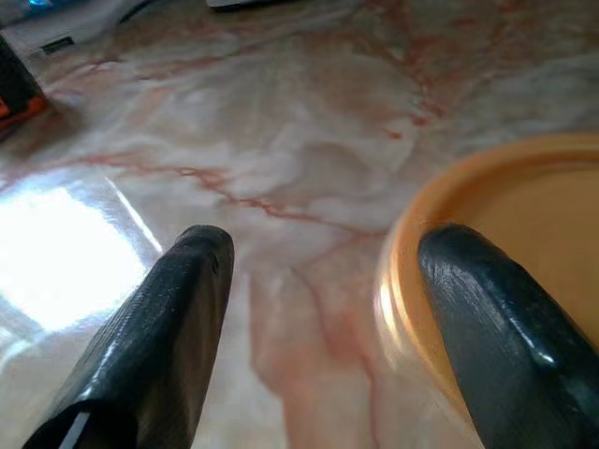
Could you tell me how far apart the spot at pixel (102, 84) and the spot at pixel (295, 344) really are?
41.5 centimeters
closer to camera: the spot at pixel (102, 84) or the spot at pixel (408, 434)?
Pretty sure it's the spot at pixel (408, 434).
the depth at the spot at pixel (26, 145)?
Maybe 36.3 centimeters.
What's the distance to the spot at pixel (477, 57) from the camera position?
Depth: 31.8 centimeters.
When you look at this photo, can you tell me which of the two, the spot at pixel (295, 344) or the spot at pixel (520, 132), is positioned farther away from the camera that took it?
Probably the spot at pixel (520, 132).
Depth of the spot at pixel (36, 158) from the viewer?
Roughly 34.0 centimeters.
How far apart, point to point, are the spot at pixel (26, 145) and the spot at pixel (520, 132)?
Around 42.9 centimeters.
